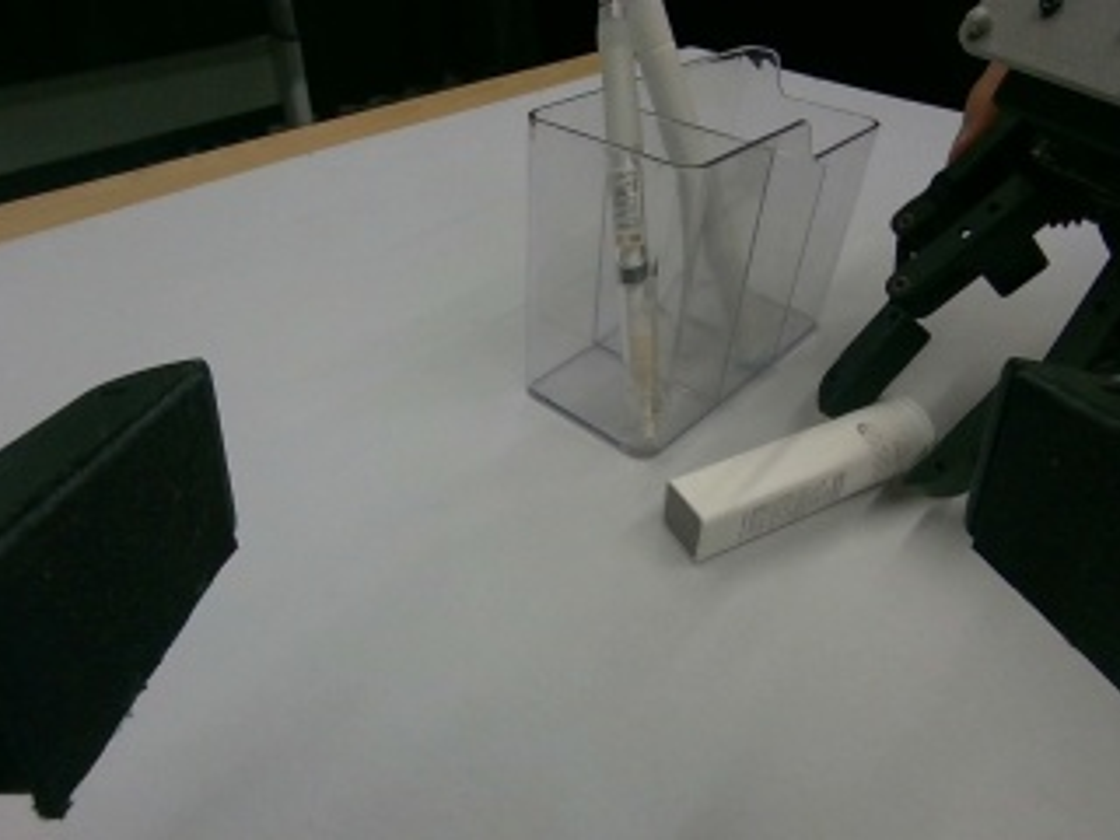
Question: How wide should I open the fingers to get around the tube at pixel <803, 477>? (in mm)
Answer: 25mm

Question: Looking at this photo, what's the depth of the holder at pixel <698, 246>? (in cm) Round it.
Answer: 21cm

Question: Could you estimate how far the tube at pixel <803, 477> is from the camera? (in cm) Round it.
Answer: 23cm

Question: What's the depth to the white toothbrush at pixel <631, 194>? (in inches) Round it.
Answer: 8in

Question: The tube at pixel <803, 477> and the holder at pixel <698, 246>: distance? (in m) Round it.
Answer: 0.08m

